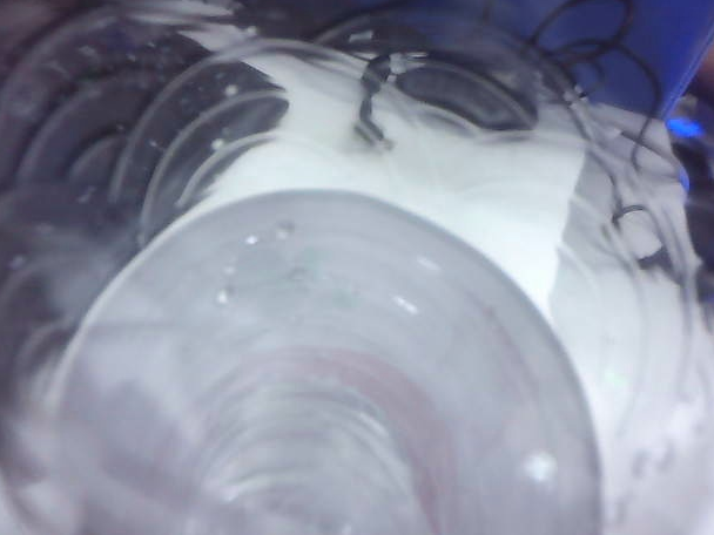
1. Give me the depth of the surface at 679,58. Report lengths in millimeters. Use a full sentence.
The estimated depth of the surface at 679,58 from the camera is 550 mm.
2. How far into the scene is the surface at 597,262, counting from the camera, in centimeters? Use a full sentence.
Measured from the camera, the surface at 597,262 is 38.0 cm away.
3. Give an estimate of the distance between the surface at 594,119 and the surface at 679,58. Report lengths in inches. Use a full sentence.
Between the surface at 594,119 and the surface at 679,58, the distance is 4.4 in.
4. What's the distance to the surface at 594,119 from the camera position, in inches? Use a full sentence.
The z-distance from the camera to the surface at 594,119 is 21.4 in.
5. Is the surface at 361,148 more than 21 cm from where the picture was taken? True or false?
true
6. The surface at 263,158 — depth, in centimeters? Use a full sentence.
The camera is separated from the surface at 263,158 by 31.4 cm.
